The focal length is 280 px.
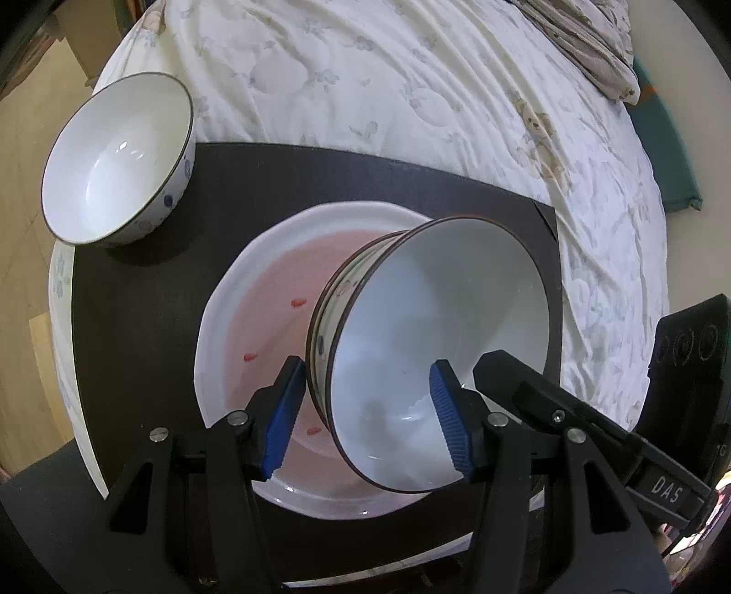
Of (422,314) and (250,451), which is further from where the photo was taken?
(422,314)

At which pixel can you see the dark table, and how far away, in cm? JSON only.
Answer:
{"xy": [136, 283], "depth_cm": 14.2}

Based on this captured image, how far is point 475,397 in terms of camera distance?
8.9 centimetres

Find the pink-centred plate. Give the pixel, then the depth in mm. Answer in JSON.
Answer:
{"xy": [256, 329], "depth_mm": 145}

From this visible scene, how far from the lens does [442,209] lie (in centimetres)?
22.8

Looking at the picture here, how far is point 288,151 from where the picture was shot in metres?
0.184

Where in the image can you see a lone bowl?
(119,160)

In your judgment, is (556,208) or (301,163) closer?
(301,163)

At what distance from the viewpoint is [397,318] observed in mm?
138

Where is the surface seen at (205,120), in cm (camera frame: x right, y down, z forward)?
(-12.3, -13.2, 15.9)

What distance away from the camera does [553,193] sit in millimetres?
289

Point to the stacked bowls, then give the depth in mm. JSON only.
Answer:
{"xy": [438, 338], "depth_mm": 144}

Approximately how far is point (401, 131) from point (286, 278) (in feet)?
0.557

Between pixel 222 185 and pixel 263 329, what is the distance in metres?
0.105

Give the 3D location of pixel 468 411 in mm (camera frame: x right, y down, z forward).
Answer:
(33, 38, 82)

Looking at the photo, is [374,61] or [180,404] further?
[374,61]

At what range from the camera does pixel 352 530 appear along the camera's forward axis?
18.5cm

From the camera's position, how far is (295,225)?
0.138 metres

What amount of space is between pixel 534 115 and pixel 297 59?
313 mm

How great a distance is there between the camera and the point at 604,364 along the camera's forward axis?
0.287 metres

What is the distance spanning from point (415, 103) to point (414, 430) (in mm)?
275
